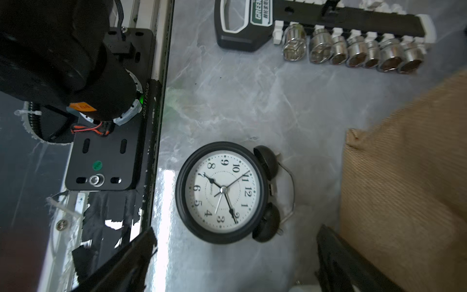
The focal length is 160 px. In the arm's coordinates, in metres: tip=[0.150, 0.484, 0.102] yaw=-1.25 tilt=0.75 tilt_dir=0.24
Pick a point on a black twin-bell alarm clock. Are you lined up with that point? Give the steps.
Black twin-bell alarm clock: at (222, 192)
Where the gripper would land if lowered vertically: (229, 224)
Offset right in the picture ≈ -0.006 m
Offset up in the picture ≈ 0.025 m
Picture right, in the arm's axes = (cos(yaw), sin(yaw)) = (cos(-1.25), sin(-1.25)) = (0.315, -0.949)
Picture up, in the arm's axes = (-sin(yaw), cos(yaw)) = (0.949, 0.315)
Move = offset right * picture right + offset up * picture up = -0.006 * (0.315, -0.949) + 0.025 * (0.949, 0.315) = (0.022, 0.014) m
New position = tip + move = (0.150, 0.484) + (0.022, 0.014) = (0.172, 0.498) m
Length of the move = sqrt(0.022^2 + 0.014^2) = 0.026 m
Lined up (within 0.02 m)? 0.026 >= 0.02, so no
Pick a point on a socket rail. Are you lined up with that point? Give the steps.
Socket rail: at (353, 50)
Where the gripper would land if lowered vertically: (229, 224)
Offset right in the picture ≈ 0.167 m
Offset up in the picture ≈ 0.201 m
Picture right, in the arm's axes = (cos(yaw), sin(yaw)) = (cos(-1.25), sin(-1.25)) = (0.315, -0.949)
Picture up, in the arm's axes = (-sin(yaw), cos(yaw)) = (0.949, 0.315)
Move = offset right * picture right + offset up * picture up = 0.167 * (0.315, -0.949) + 0.201 * (0.949, 0.315) = (0.243, -0.095) m
New position = tip + move = (0.150, 0.484) + (0.243, -0.095) = (0.393, 0.389) m
Length of the move = sqrt(0.243^2 + (-0.095)^2) = 0.261 m
Lined up (within 0.02 m)? 0.261 >= 0.02, so no
